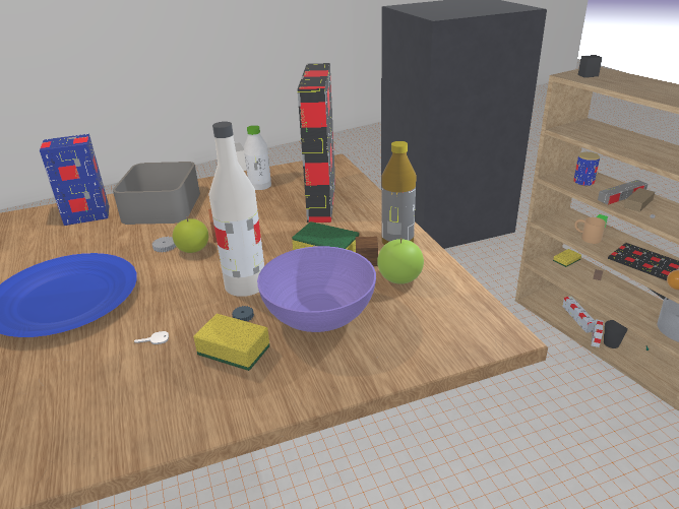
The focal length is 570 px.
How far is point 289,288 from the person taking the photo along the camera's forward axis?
38.60 inches

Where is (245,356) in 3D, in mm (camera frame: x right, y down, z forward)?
(-137, 148, 825)

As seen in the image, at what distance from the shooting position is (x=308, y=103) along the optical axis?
43.14 inches

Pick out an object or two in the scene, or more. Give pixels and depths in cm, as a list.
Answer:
- cube (368,248): 105.3 cm
- plate (59,295): 102.2 cm
- gear (164,244): 115.4 cm
- sponge (232,341): 84.0 cm

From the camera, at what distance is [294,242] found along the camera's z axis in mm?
1109

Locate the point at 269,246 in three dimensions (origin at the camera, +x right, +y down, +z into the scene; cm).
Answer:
(-14.2, -1.7, 115.2)

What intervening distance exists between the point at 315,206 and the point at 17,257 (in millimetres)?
617

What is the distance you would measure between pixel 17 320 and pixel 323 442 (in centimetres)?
118.0

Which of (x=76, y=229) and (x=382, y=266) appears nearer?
(x=382, y=266)

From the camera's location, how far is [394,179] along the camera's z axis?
41.38 inches

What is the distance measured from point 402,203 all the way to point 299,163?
0.53 m

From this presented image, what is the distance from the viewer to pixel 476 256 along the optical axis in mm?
2858

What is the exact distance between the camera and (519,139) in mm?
2760

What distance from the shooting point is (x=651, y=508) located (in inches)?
65.02

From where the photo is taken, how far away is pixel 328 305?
38.06 inches

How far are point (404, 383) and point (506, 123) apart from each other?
2.16 meters

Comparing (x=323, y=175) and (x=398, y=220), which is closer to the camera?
(x=398, y=220)

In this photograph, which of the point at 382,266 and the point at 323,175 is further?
the point at 323,175
